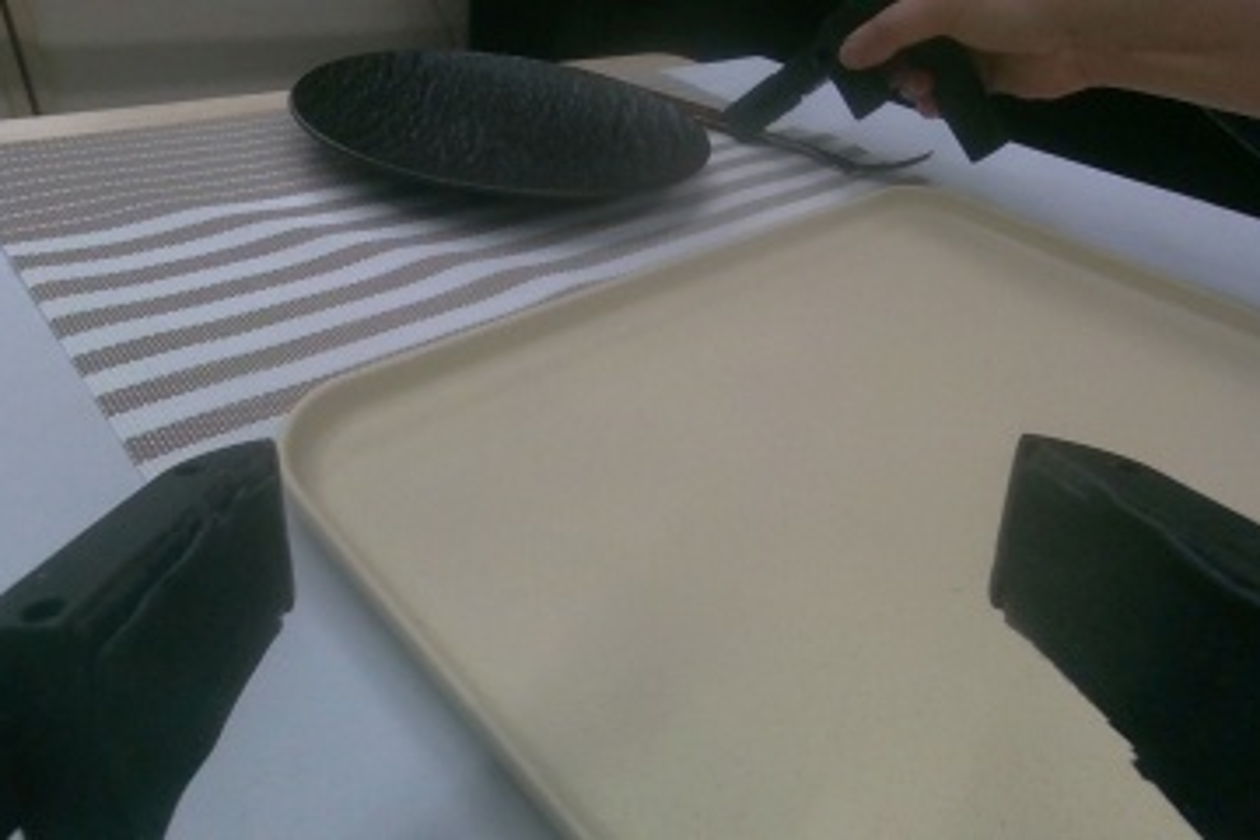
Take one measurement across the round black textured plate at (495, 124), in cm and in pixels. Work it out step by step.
True size ~ 20.4 cm
Edge pixels: (292, 94), (707, 153)
Size in pixels = sqrt((707 - 292)**2 + (153 - 94)**2) = 419 px
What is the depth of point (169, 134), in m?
0.367
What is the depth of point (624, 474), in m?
0.213
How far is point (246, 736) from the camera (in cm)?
14.5
